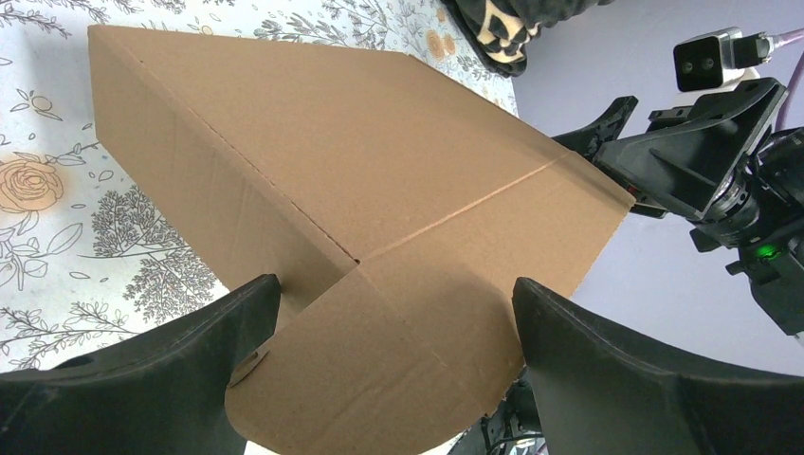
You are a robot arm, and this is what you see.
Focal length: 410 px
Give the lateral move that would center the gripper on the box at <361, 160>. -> 1.7 cm left
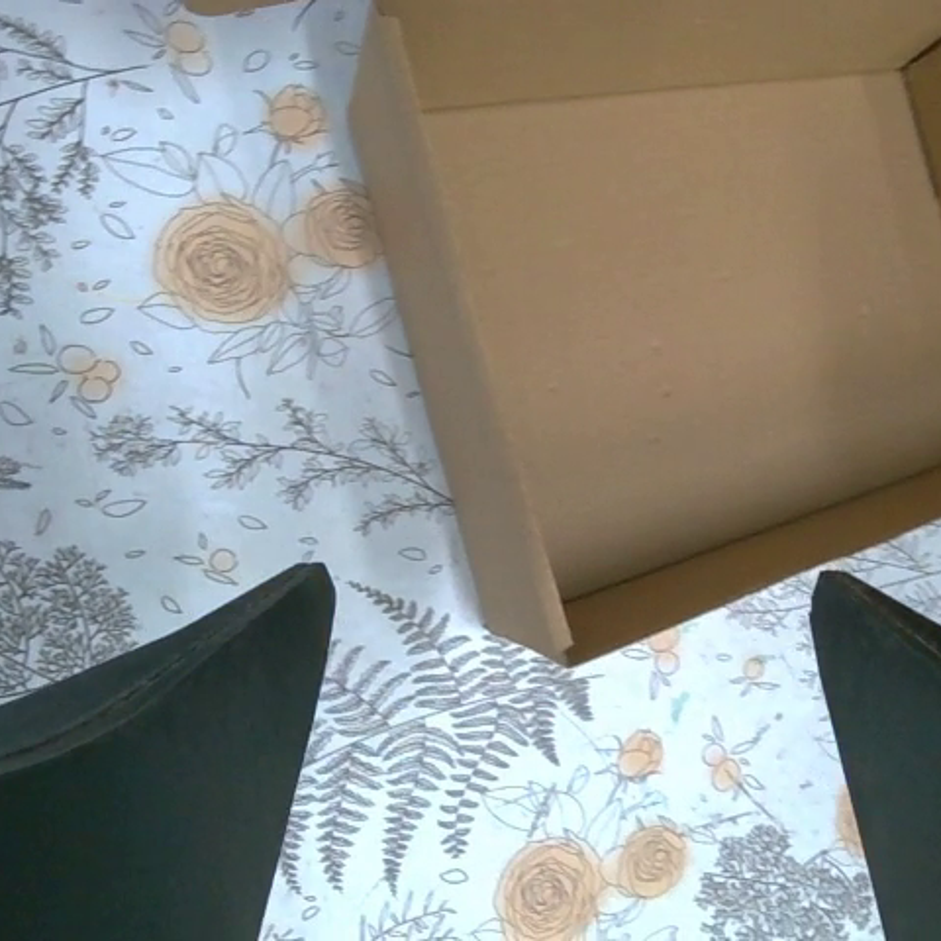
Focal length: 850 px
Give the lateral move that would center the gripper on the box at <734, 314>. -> 6.0 cm right
